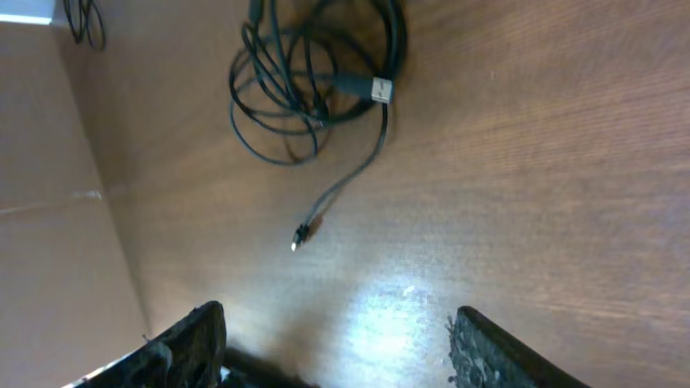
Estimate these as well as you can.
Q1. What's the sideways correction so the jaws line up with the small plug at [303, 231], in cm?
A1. Left 3.8 cm

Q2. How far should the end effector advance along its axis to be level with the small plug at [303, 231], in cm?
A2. 21.4 cm

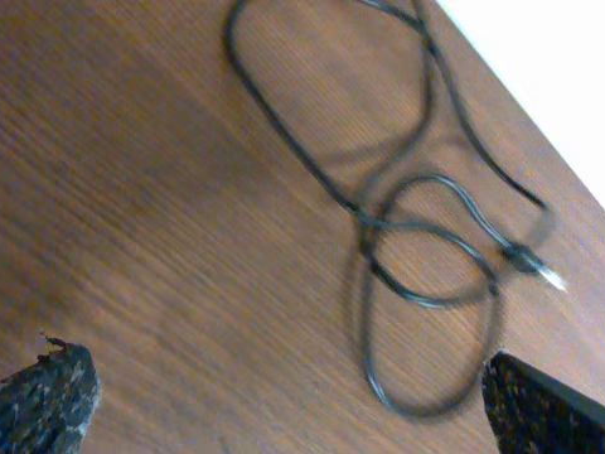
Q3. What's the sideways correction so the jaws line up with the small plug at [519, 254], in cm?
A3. Right 11.2 cm

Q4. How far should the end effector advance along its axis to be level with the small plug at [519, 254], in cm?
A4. 10.7 cm

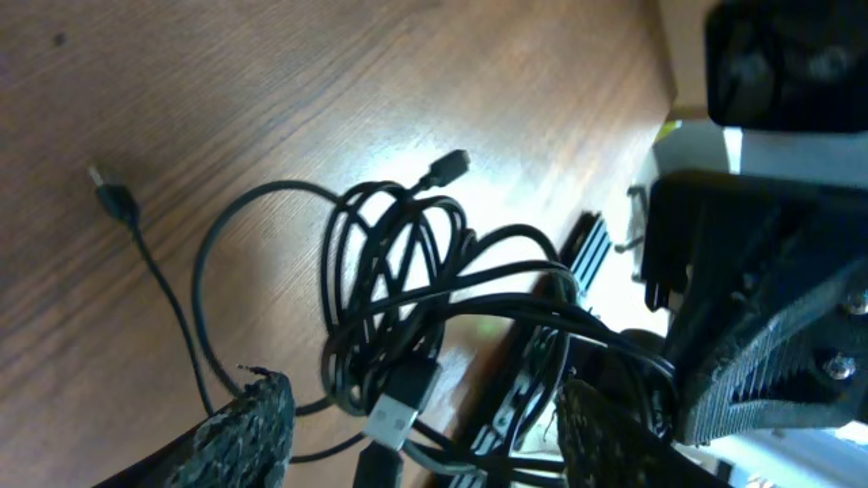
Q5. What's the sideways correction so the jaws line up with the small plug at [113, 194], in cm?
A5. Left 17.1 cm

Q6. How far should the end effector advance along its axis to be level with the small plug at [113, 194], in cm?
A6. 14.9 cm

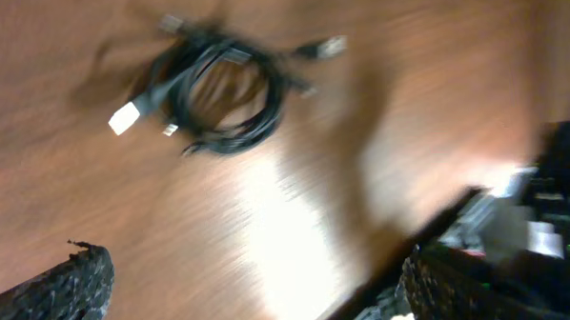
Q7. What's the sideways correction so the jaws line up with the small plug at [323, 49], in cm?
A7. Right 5.9 cm

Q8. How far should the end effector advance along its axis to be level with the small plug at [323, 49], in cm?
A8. 25.9 cm

